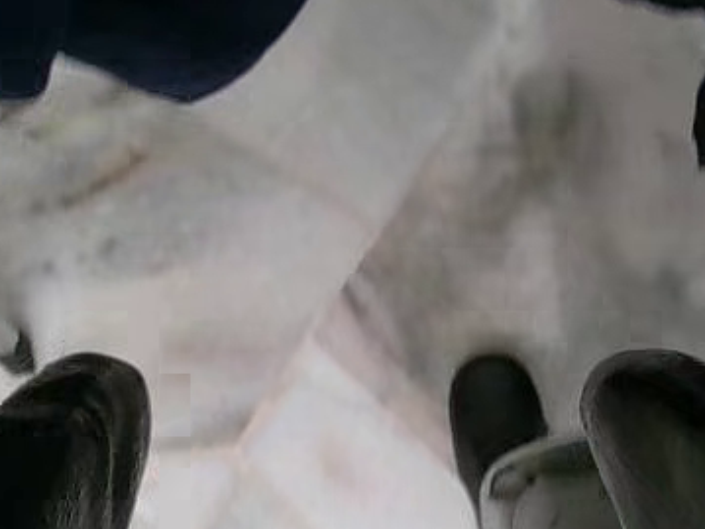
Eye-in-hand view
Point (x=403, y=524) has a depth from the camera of 0.609 m.
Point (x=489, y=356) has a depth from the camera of 0.603 m.
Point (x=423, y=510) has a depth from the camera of 0.608 m.
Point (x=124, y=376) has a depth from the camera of 0.095 m.
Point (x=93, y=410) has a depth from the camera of 0.079 m.
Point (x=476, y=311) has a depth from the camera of 0.608 m.
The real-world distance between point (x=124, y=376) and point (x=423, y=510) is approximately 0.550 m.
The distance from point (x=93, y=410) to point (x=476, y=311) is 0.544 m.
